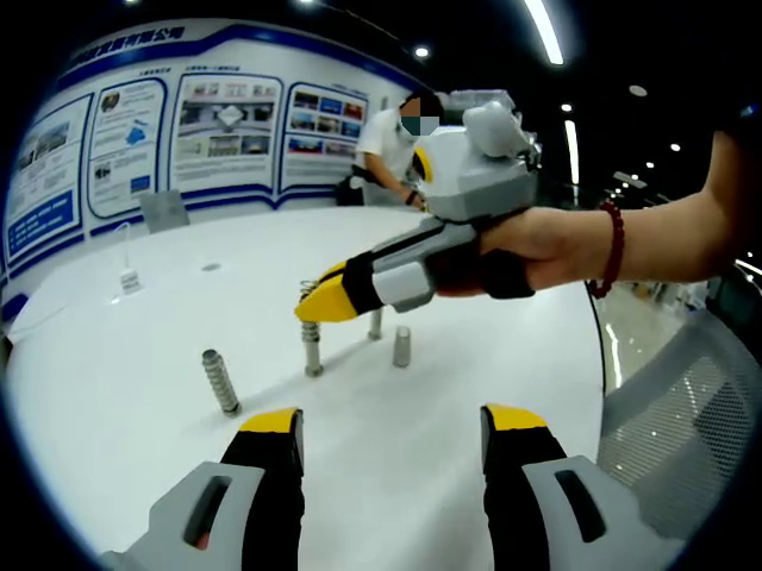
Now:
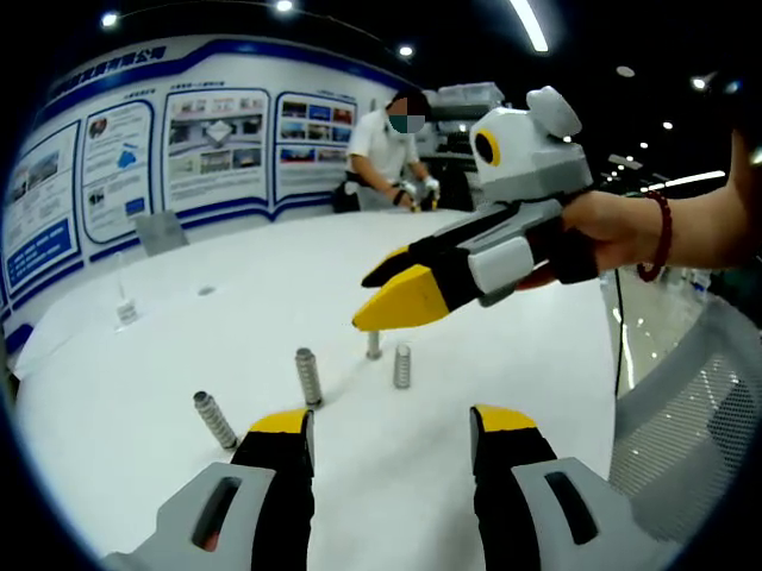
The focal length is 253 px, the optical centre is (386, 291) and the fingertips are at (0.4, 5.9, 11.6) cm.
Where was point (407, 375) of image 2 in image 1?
[407, 355]
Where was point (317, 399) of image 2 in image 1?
[318, 368]
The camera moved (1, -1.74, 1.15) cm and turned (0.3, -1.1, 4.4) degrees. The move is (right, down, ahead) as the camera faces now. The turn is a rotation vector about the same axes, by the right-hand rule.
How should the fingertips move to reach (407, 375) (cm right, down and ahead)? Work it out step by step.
Match in image 1: (407, 355)
Lens distortion: too large to triangulate
Depth: about 22.7 cm
Right of the camera: about 2.0 cm
Down from the camera: about 7.9 cm
From the fingertips = (right, down, depth) - fingertips = (2.0, 7.9, 22.7) - (0.4, 5.9, 11.6) = (1.6, 2.0, 11.1) cm
If I closed now, would that point be between the fingertips? no
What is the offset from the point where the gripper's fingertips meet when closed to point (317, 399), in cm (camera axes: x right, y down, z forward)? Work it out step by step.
Match in image 1: (318, 368)
Lens distortion: too large to triangulate
Depth: about 19.4 cm
Right of the camera: about -5.9 cm
Down from the camera: about 9.1 cm
From the fingertips = (right, down, depth) - fingertips = (-5.9, 9.1, 19.4) - (0.4, 5.9, 11.6) = (-6.3, 3.2, 7.8) cm
If I closed now, would that point be between the fingertips? no
